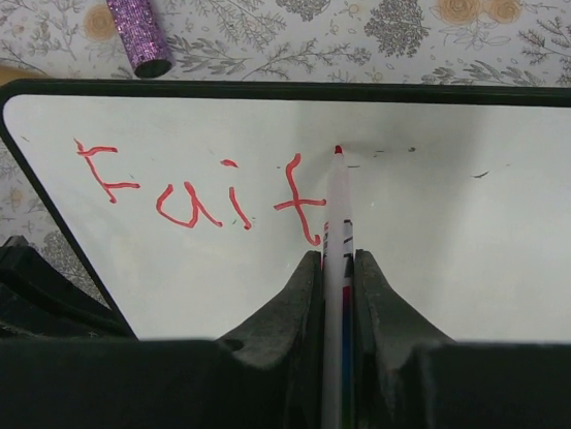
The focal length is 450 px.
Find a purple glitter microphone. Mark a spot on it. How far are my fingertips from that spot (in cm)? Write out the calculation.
Where the fingertips would meet: at (338, 262), depth ≈ 14.9 cm
Purple glitter microphone: at (134, 30), depth ≈ 41.7 cm
Forward = object depth − fingertip depth = 41.7 − 14.9 = 26.8 cm
Right of the fingertips ≈ -19.3 cm
Down from the fingertips ≈ -18.4 cm
Total distance = √(forward² + right² + down²) = √(26.8² + (-19.3)² + (-18.4)²) = 37.8 cm
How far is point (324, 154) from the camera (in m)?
0.19
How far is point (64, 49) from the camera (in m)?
0.46
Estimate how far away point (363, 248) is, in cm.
22.6
